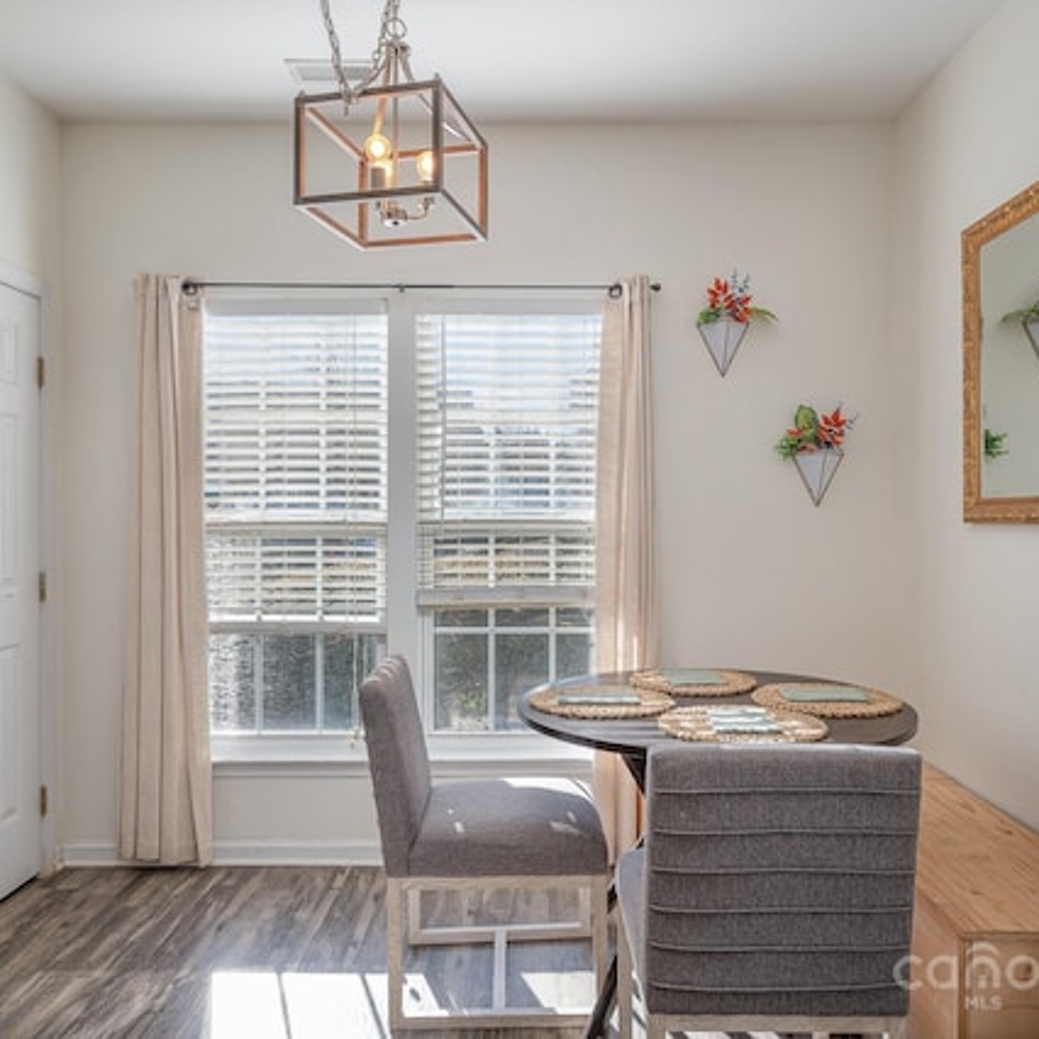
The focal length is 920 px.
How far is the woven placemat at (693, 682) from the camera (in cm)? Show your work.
Edge pixels: (629, 682), (757, 682)
True size ≈ 37.6 cm
Size in the image = 757 - 629 = 128 px
Depth = focal length × true size / size in the image = 920 × 37.6 / 128 = 270.2 cm
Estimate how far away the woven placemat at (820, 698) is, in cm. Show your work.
Edge pixels: (751, 695), (907, 704)
True size ≈ 40.9 cm
Size in the image = √((907 - 751)² + (704 - 695)²) = 156 px
Depth = focal length × true size / size in the image = 920 × 40.9 / 156 = 241.2 cm
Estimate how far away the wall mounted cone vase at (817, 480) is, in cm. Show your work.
Edge pixels: (817, 448), (817, 506)
True size ≈ 21.8 cm
Size in the image = 506 - 448 = 58 px
Depth = focal length × true size / size in the image = 920 × 21.8 / 58 = 345.8 cm
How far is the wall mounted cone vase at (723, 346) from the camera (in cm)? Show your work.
Edge pixels: (723, 317), (723, 377)
True size ≈ 22.6 cm
Size in the image = 377 - 317 = 60 px
Depth = focal length × true size / size in the image = 920 × 22.6 / 60 = 346.5 cm
